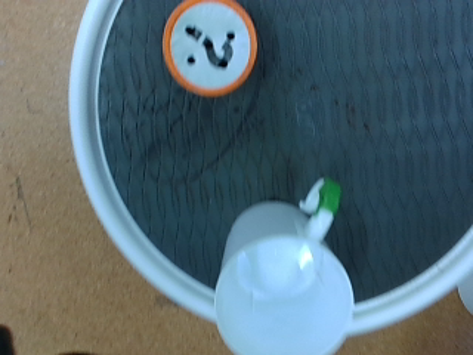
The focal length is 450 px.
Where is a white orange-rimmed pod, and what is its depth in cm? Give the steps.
Location: (209, 39)
Edges: (163, 48), (256, 48)
Span in the image = 256 − 163 = 93 px
Real span ≈ 5.1 cm
Distance = focal length × real span ÷ span in the image = 450 × 5.1 ÷ 93 = 24.7 cm
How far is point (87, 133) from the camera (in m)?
0.292
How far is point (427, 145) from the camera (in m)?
0.301
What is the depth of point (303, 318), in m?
0.272
